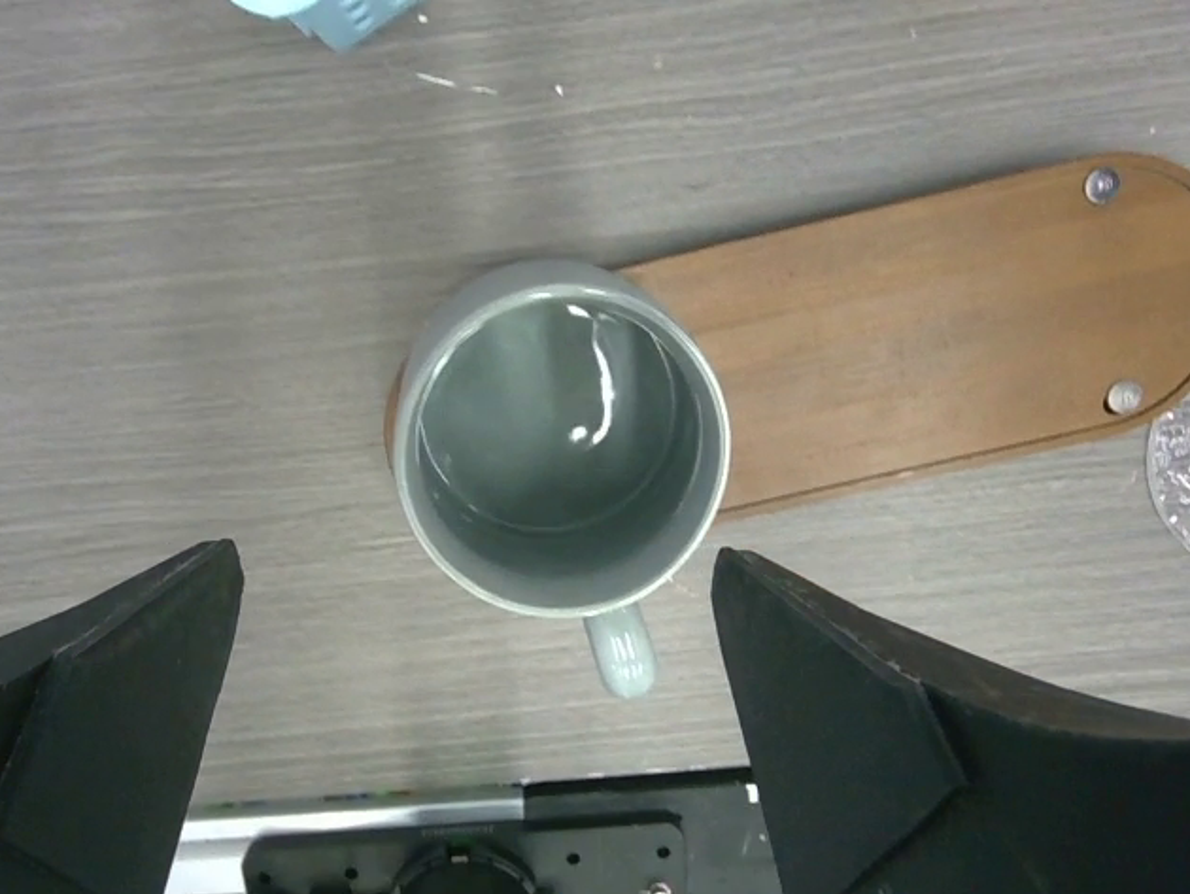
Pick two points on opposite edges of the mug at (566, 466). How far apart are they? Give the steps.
Real size ≈ 9.4 cm
Edges: (398, 403), (711, 520)
Size in pixels = √((711 - 398)² + (520 - 403)²) = 334 px
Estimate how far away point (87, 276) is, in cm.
31.9
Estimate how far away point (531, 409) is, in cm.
29.8
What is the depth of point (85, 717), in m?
0.092
